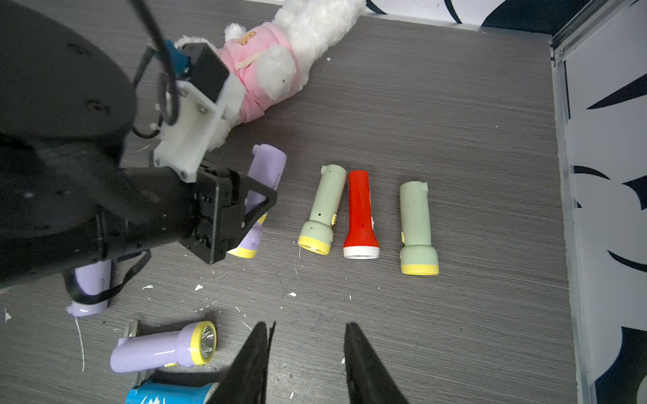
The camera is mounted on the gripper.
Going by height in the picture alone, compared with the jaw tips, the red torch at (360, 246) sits higher.
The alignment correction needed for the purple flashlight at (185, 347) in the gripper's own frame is 15.1 centimetres left and 17.6 centimetres down.
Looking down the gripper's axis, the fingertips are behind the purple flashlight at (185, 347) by 10.6 centimetres.
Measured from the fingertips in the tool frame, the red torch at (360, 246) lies 6.0 centimetres right, 8.5 centimetres down and 17.2 centimetres forward.
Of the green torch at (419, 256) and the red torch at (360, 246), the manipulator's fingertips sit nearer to the red torch.
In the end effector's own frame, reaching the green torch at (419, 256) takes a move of 13.4 centimetres right, 9.6 centimetres down and 16.7 centimetres forward.
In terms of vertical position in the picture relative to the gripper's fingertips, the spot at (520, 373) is further down.
